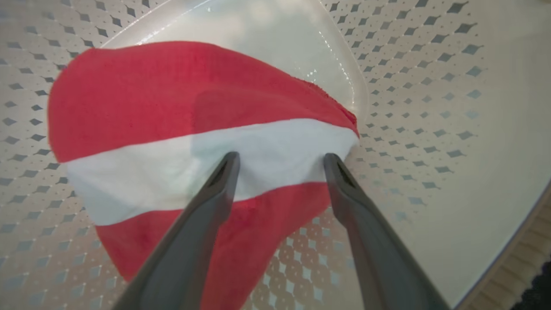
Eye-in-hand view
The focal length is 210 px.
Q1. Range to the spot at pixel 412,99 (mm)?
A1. about 169 mm

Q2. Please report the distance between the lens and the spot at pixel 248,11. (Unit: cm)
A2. about 18.3 cm

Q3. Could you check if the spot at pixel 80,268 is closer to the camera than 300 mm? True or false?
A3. true

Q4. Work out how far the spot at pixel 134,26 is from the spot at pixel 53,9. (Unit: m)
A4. about 0.049 m

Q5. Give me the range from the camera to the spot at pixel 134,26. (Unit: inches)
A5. about 5.5 in

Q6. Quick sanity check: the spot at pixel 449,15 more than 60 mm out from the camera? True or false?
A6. true

